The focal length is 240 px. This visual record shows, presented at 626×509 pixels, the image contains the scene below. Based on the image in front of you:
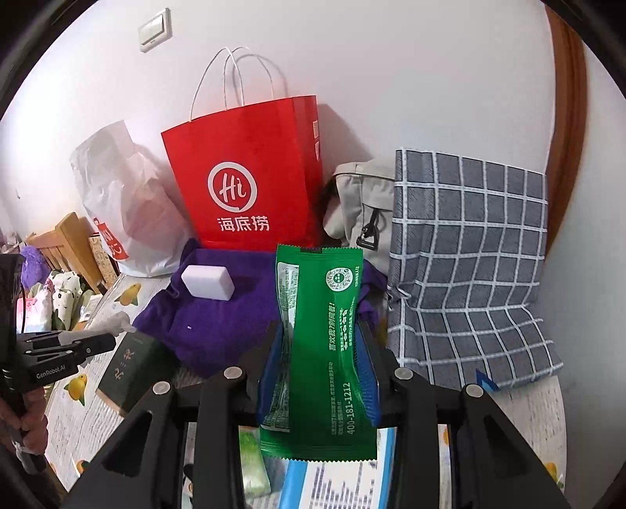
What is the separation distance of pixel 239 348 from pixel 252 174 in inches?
9.51

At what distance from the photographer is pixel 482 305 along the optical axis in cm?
29.7

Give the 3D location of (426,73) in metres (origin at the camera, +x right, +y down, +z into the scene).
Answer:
(0.174, -0.309, 0.265)

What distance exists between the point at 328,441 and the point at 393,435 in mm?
131

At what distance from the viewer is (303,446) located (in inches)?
3.00

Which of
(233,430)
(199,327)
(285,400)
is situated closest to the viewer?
(233,430)

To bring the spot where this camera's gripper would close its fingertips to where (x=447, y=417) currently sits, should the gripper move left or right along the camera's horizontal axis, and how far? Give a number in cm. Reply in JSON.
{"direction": "right", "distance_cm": 4.2}

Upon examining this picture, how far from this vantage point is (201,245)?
435 millimetres

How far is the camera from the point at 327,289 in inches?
5.17

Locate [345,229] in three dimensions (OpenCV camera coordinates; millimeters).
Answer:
(42, -56, 369)

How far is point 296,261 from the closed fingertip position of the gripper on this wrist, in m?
0.044

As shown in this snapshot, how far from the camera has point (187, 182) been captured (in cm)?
33.9

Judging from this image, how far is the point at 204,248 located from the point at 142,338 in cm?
22.8

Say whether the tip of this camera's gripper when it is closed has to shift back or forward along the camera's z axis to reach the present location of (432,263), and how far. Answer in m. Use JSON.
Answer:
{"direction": "forward", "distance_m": 0.149}

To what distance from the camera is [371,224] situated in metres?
0.342

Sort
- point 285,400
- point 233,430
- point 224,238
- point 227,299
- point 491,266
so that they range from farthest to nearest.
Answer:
point 224,238 > point 227,299 > point 491,266 > point 285,400 > point 233,430

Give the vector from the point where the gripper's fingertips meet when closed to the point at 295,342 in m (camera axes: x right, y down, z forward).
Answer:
(-0.012, 0.000, -0.019)

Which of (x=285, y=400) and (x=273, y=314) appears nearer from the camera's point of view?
(x=285, y=400)

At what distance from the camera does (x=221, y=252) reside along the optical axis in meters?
0.417

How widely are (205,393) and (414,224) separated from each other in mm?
260

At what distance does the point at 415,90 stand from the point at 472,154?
0.154 m

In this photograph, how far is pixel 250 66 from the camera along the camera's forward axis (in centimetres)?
29.4

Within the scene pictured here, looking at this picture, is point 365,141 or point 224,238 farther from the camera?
point 224,238

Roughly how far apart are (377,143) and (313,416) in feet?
1.331

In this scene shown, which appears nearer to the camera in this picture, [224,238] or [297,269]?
[297,269]

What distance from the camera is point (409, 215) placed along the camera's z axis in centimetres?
25.7

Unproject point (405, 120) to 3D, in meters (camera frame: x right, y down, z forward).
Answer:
(0.144, -0.243, 0.330)
